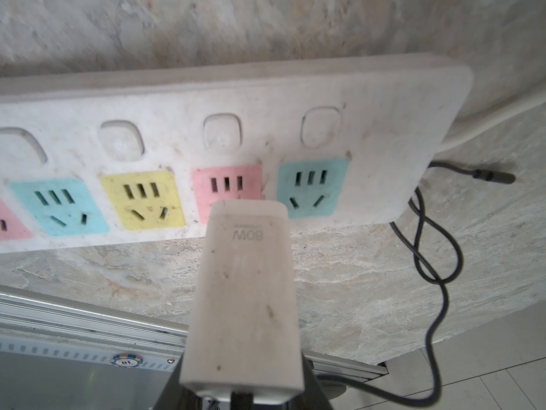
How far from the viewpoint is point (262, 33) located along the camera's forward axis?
0.11 m

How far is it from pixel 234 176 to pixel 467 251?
256 mm

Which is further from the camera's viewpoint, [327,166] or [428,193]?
[428,193]

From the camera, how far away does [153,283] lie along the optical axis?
0.20 metres

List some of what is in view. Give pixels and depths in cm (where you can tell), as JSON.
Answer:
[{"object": "black cable", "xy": [434, 255]}, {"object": "white plug", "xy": [242, 302], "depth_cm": 7.0}, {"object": "pink socket", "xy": [227, 185], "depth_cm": 11.9}]

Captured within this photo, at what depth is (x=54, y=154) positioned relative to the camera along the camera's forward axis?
92 mm

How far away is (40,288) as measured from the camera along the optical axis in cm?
18.2

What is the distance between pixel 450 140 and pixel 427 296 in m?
0.21

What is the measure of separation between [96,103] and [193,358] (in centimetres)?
9.4

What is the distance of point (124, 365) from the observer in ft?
0.96

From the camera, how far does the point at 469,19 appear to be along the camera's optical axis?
0.401 ft

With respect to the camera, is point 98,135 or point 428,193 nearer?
point 98,135

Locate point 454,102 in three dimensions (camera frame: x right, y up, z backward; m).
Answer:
(0.076, 0.040, -0.111)

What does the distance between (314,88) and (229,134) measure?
3.8 cm

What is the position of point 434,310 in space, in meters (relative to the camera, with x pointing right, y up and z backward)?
(0.214, -0.133, -0.332)

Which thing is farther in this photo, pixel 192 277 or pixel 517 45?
pixel 192 277

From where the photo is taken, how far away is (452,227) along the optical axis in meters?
0.22

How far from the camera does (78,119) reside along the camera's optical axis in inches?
3.39
